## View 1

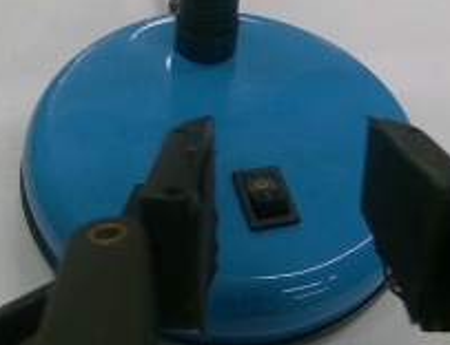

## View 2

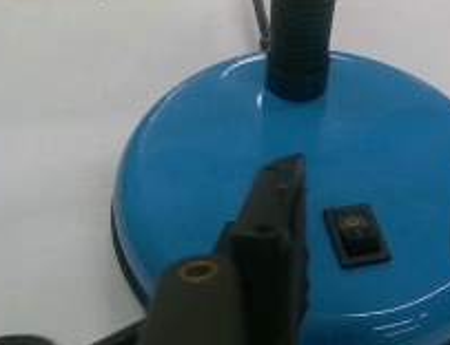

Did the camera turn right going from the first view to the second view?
no
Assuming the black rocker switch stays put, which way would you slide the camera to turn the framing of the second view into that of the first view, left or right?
right
